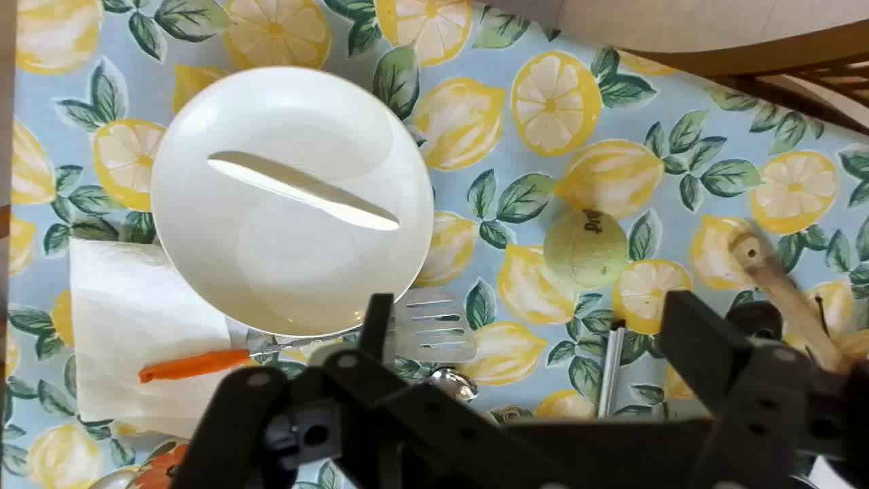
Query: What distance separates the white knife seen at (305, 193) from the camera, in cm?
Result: It's about 41.3 centimetres away.
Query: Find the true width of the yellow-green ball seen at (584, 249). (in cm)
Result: Around 6.8 centimetres across.
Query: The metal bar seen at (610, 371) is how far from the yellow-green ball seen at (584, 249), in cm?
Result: roughly 14.3 centimetres
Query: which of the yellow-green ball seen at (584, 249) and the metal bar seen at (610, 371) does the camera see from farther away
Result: The metal bar is the farther one.
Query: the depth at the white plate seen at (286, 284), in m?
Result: Looks like 0.445 metres.
